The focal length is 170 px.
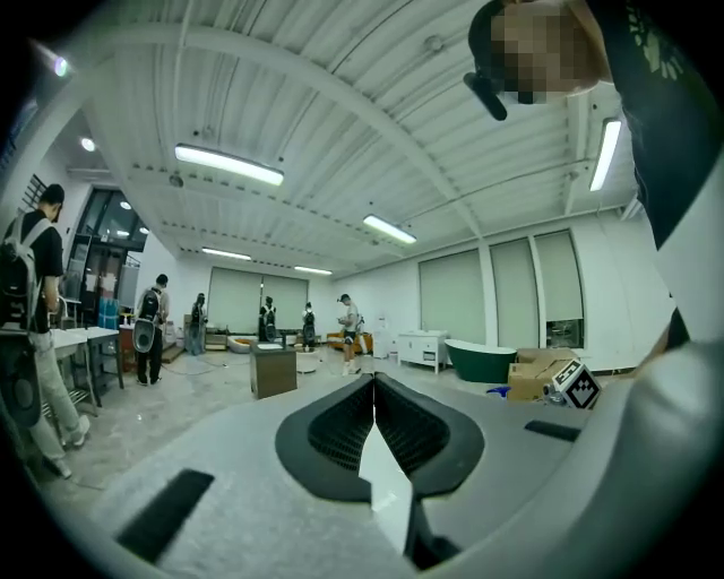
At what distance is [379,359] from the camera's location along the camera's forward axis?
4251mm

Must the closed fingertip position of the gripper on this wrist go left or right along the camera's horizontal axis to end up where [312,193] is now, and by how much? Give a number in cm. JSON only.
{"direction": "left", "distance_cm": 80.0}

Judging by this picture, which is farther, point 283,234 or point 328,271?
point 328,271

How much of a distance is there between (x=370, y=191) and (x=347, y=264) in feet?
10.96

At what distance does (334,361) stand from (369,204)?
11.845ft

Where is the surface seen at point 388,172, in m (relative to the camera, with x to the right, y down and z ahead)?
(0.268, -1.474, 1.875)

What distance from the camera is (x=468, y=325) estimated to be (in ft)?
10.71

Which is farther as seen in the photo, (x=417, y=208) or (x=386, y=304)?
(x=386, y=304)

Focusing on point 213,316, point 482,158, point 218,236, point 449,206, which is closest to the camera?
point 482,158

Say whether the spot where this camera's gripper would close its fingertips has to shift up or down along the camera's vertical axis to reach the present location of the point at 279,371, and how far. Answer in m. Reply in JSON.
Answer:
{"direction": "down", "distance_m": 0.875}

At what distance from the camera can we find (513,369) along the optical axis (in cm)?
164.9

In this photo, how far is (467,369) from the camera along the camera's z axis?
2.48 m

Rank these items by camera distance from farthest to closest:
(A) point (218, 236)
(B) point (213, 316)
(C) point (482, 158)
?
1. (B) point (213, 316)
2. (A) point (218, 236)
3. (C) point (482, 158)

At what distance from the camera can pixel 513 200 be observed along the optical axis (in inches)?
81.37

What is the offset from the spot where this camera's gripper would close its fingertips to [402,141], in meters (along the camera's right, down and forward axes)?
(0.319, -1.442, 1.171)

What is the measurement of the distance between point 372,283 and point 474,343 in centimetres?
323.1

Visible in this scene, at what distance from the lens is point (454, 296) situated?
11.630ft

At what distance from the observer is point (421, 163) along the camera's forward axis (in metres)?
1.49

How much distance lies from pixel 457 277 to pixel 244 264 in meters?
6.22

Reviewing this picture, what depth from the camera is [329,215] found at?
2.83 meters

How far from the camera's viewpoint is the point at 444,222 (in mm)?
2962

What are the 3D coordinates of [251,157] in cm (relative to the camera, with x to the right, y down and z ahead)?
(-133.2, -153.5, 145.1)

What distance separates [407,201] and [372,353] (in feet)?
12.93

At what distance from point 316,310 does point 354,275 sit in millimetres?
1852

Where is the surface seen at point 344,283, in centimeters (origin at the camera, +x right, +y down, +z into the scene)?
(-82.0, -25.3, 615.4)

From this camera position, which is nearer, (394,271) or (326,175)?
(326,175)

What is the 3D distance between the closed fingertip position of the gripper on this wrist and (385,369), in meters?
3.64
